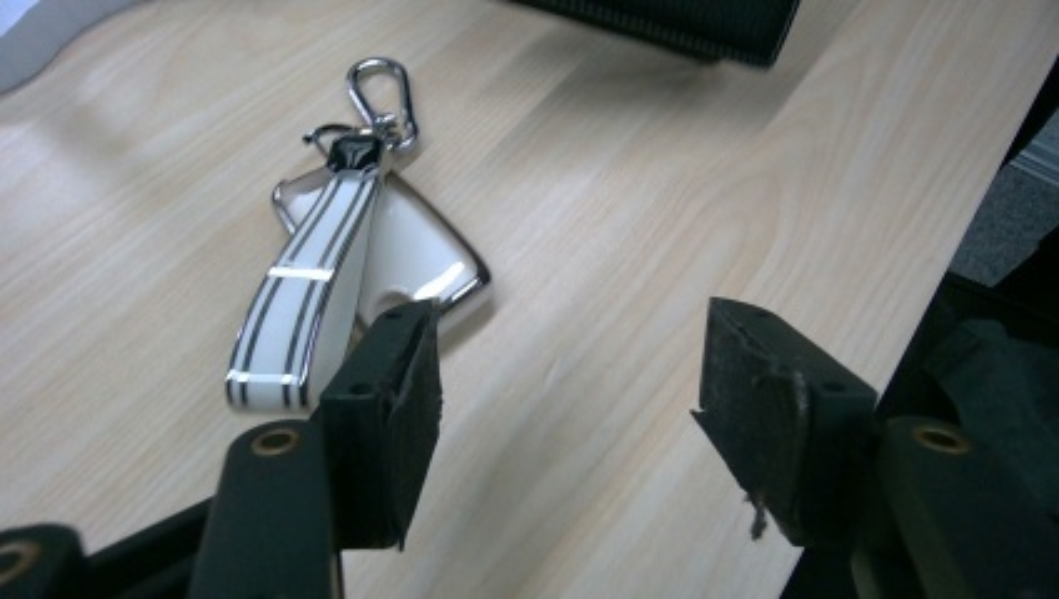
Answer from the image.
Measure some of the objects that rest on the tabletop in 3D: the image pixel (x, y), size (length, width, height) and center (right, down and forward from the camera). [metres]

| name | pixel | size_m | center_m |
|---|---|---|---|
| white striped keychain | [298, 323] | [0.129, 0.022, 0.039] | [-0.052, -0.028, 0.154] |

